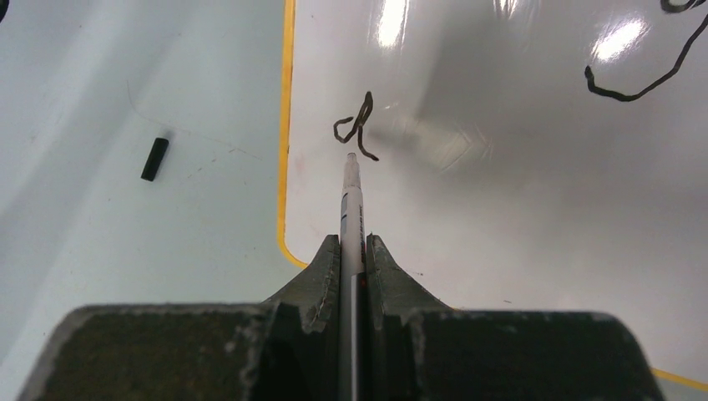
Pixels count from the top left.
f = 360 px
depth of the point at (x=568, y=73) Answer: Looking through the camera, the point at (x=568, y=73) is about 169 mm away.
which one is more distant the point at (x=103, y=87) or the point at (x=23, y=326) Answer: From the camera's viewpoint, the farther of the point at (x=103, y=87) and the point at (x=23, y=326) is the point at (x=103, y=87).
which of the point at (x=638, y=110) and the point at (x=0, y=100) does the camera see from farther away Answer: Of the point at (x=638, y=110) and the point at (x=0, y=100), the camera is farther from the point at (x=0, y=100).
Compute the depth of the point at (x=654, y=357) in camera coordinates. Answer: The range from the camera to the point at (x=654, y=357) is 247 mm.
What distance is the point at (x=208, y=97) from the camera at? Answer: Judging by eye, the point at (x=208, y=97) is 353 mm from the camera.
